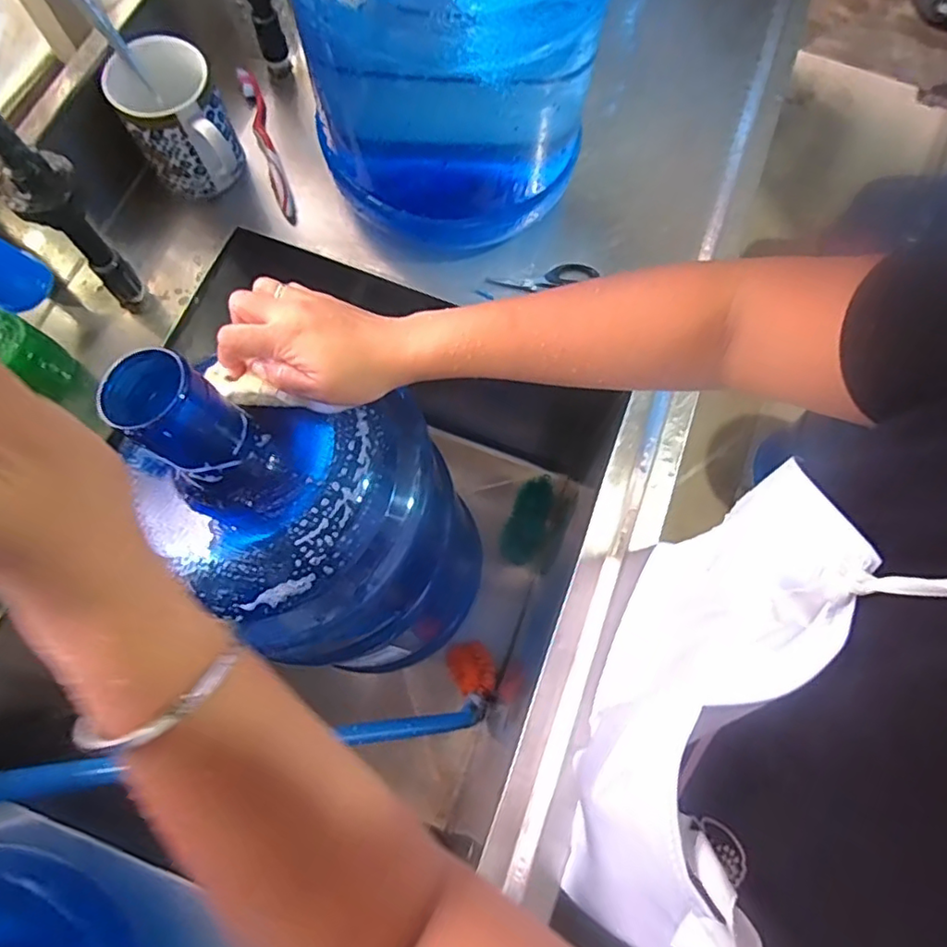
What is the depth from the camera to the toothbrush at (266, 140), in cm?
60.2
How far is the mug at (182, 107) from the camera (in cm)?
55.0
